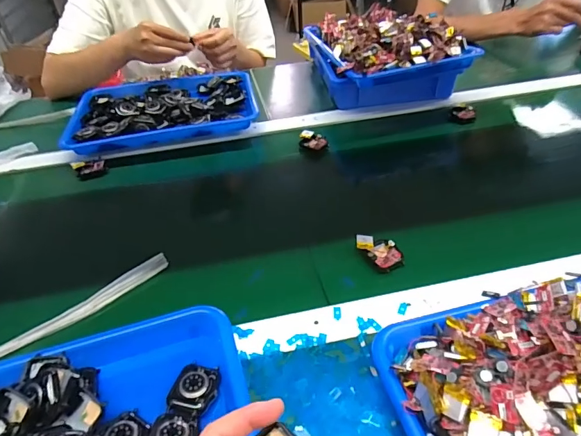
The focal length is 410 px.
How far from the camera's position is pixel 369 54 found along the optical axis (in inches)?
27.02

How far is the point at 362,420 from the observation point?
344mm

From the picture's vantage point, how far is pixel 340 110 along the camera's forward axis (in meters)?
0.77

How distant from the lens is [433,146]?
0.80 m

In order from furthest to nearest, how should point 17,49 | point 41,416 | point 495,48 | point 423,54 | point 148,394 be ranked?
1. point 17,49
2. point 495,48
3. point 423,54
4. point 148,394
5. point 41,416

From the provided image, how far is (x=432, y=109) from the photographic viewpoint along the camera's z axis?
2.550 feet

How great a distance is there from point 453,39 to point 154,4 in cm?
62.9

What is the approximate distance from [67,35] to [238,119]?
17.39 inches

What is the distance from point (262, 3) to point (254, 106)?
1.428 feet

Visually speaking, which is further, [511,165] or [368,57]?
[511,165]

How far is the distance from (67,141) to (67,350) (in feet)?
1.39

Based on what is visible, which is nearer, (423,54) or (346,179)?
(423,54)

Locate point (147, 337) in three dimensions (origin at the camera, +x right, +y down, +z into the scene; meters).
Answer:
(-0.137, 0.114, 0.398)

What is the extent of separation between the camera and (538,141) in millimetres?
1140

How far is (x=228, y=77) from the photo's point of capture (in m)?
0.83

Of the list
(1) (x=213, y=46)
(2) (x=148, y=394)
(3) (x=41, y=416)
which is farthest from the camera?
(1) (x=213, y=46)

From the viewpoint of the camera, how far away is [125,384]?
388 mm

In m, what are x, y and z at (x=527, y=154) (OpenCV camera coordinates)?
(0.669, -0.179, 1.166)

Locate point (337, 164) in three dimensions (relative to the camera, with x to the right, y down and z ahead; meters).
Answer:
(0.093, -0.106, 0.827)

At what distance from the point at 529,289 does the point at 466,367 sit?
0.13 m

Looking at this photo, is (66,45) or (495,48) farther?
(495,48)

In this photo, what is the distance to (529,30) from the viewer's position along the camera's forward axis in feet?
2.94

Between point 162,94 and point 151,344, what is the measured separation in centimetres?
53.9
